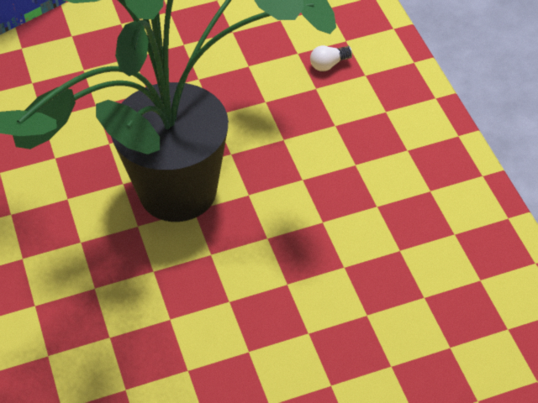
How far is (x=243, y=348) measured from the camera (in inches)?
33.41

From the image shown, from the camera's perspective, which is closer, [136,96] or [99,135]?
[136,96]

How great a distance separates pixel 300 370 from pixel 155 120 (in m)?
0.220

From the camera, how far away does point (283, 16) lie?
1.993ft

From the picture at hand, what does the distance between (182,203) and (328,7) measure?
0.649ft

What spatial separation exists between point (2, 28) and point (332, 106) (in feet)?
1.032

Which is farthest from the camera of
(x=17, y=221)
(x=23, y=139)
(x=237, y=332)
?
(x=17, y=221)

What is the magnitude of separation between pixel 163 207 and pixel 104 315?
0.097 m

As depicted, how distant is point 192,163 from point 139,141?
0.056 m

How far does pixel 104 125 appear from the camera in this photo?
806 mm

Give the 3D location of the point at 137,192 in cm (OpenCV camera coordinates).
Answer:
(-10.4, -0.7, 91.1)

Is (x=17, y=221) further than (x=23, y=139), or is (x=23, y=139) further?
(x=17, y=221)

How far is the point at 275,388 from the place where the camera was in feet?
2.714

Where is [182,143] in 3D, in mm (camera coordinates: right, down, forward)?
(-65, -43, 866)

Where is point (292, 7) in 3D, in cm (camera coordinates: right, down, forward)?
(1.2, -10.3, 61.0)

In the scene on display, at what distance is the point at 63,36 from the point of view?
3.474ft

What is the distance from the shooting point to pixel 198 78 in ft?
3.353

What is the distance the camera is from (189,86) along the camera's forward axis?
903mm

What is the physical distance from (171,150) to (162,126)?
26 millimetres

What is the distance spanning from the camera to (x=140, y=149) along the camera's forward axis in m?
0.811

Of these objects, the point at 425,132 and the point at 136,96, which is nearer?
the point at 136,96

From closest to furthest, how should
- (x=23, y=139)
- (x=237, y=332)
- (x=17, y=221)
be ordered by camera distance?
(x=23, y=139), (x=237, y=332), (x=17, y=221)

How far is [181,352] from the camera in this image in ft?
2.781
